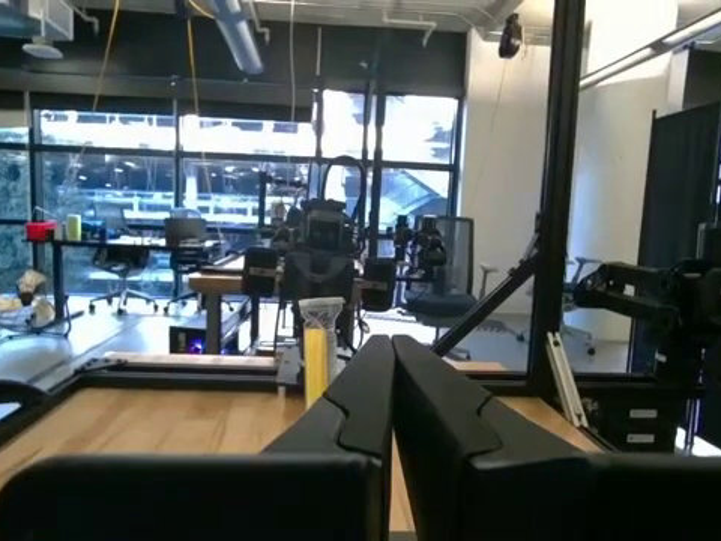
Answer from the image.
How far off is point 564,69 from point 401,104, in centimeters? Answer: Roughly 362.2 centimeters.
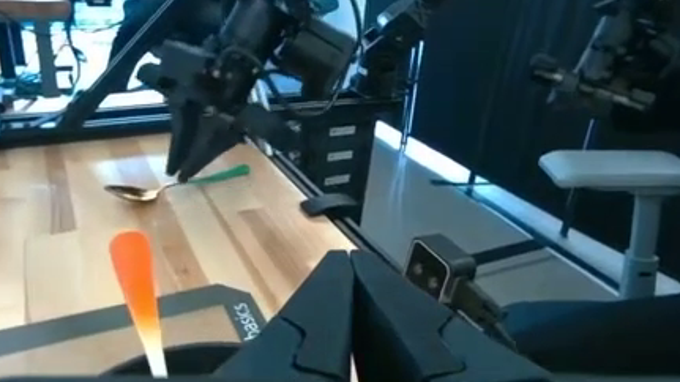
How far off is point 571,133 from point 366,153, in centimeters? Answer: Roughly 141.9 centimeters.
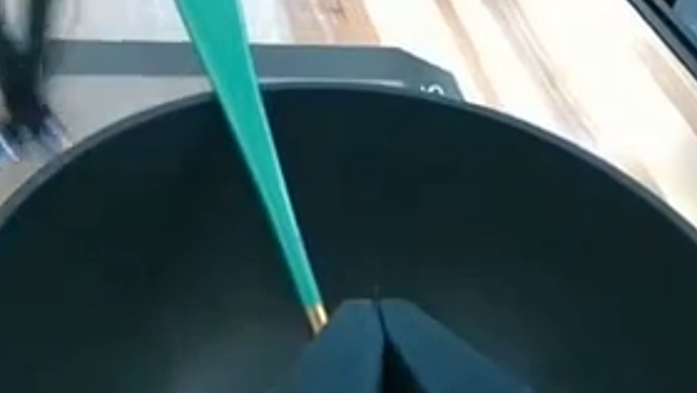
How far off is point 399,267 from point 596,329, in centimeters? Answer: Roughly 4.9 centimeters.
